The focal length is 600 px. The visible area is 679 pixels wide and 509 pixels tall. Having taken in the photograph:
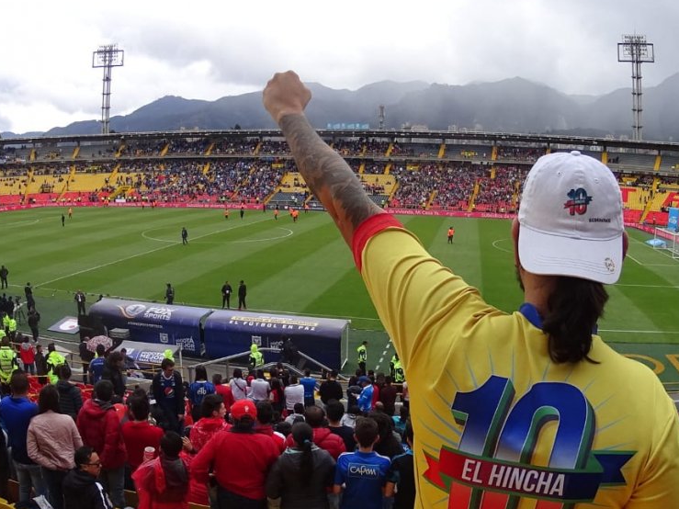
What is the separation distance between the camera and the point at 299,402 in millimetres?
10064

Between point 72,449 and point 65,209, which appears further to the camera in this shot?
point 65,209

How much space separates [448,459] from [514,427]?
218 millimetres

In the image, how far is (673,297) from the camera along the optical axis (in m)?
27.9

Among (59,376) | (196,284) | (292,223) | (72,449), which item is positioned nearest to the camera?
(72,449)

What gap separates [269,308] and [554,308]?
2379 cm

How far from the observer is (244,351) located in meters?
19.2

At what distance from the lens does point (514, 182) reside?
66655 millimetres

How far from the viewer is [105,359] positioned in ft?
43.0

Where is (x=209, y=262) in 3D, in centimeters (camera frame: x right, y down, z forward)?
(-708, 43, 3319)

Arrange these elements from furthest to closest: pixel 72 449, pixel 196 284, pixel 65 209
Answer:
pixel 65 209 > pixel 196 284 > pixel 72 449

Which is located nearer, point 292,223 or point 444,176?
point 292,223

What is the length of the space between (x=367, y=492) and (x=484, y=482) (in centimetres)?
372

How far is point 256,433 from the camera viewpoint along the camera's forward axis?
5258 millimetres

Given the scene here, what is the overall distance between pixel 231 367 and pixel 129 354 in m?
3.09

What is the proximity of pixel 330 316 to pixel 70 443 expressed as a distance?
1811cm

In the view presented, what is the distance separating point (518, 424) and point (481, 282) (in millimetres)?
28551

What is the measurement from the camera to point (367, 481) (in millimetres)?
4964

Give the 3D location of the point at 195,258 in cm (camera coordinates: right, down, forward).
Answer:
(-812, 23, 3418)

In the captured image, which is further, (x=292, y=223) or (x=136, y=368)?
(x=292, y=223)

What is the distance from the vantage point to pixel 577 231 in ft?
5.22

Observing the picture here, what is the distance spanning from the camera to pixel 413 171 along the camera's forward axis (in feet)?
240

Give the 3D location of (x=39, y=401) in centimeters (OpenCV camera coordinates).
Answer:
(-310, 152, 630)
